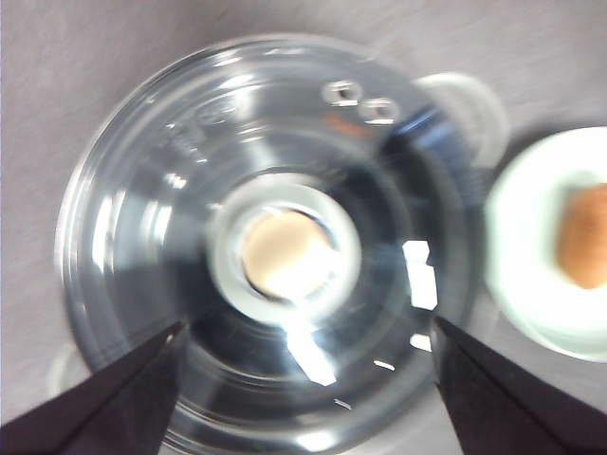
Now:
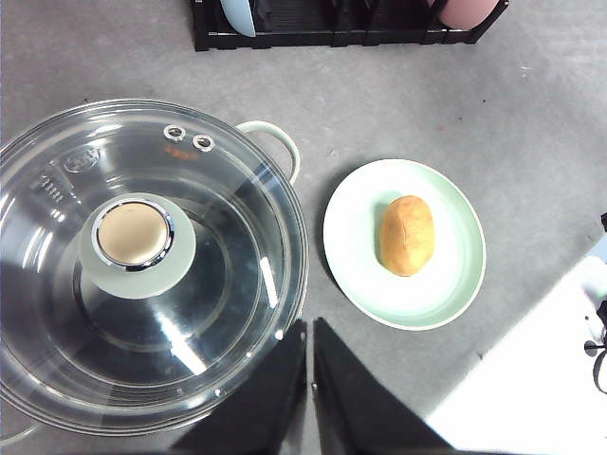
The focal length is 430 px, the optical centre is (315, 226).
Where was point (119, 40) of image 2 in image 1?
out of view
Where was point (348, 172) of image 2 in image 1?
[536, 139]
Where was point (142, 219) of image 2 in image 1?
[301, 237]
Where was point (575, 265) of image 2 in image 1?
out of view
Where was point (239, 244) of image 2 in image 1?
[386, 224]
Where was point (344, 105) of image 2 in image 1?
[547, 40]
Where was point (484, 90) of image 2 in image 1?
out of view
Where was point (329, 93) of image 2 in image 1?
[528, 21]
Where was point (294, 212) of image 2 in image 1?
[486, 219]
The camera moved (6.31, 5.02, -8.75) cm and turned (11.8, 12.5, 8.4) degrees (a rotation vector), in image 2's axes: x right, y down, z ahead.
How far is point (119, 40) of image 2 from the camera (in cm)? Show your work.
In image 1: out of view, so can't triangulate
Depth ≈ 51.0 cm
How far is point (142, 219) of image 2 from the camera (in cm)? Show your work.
In image 1: (301, 237)
Lens distortion: small
Without the rotation = (301, 237) rotated by (-11.8, -12.5, -8.4) degrees = (212, 338)
Disparity in y = 338 - 219 = 119 px
Pixels from centre = 338 - 226 = 112 px
Depth = (focal length × move down - pixels from centre × move ahead) / disparity = (430 × 5.02 - 112 × (-8.75)) / 119 = (2158.6 - (-980)) / 119 = 3138.6 / 119 = 26.4 cm
